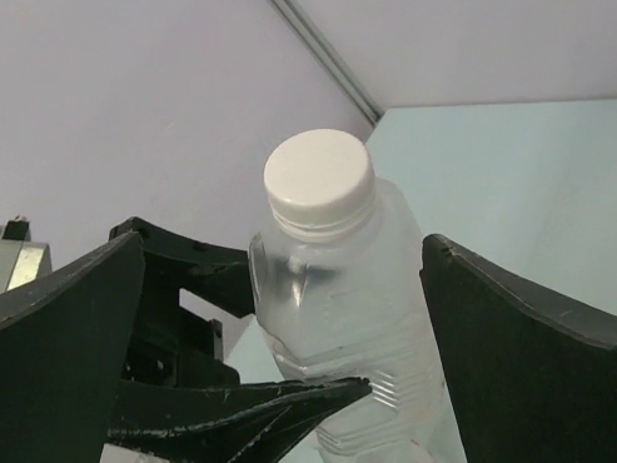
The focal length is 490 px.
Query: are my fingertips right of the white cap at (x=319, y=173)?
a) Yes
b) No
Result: b
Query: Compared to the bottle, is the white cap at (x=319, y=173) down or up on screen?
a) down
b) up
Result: b
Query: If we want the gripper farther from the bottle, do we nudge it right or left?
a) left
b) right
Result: a
